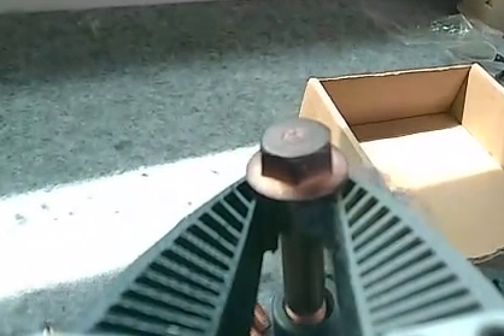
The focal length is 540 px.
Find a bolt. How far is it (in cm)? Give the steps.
Pixel: (296, 149)
Opposite edges: (261, 153), (331, 148)
Span in pixels = √((331 - 261)² + (153 - 148)²) = 70 px
Real span ≈ 1.5 cm
Distance = focal length · real span / span in pixels = 540 · 1.5 / 70 = 11.6 cm
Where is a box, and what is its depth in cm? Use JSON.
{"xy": [451, 143], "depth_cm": 42.3}
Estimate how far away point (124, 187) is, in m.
0.33
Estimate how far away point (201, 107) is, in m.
0.40
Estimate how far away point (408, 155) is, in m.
0.40
